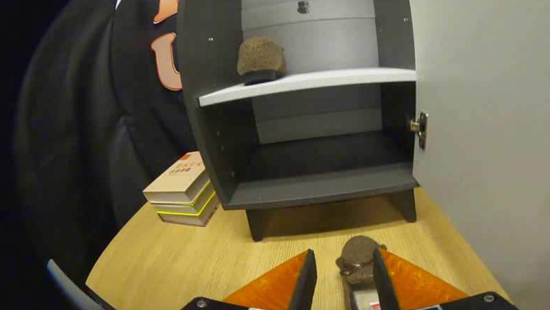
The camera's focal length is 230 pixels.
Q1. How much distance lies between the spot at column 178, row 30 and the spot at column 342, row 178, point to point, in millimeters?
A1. 373 mm

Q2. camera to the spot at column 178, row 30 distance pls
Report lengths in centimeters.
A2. 26.6 cm

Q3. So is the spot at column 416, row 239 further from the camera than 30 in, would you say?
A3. nope

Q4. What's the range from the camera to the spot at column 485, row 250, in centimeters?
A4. 13.8 cm

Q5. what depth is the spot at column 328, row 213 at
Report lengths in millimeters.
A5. 442 mm

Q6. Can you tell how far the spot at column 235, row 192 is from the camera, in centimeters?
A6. 39.9 cm

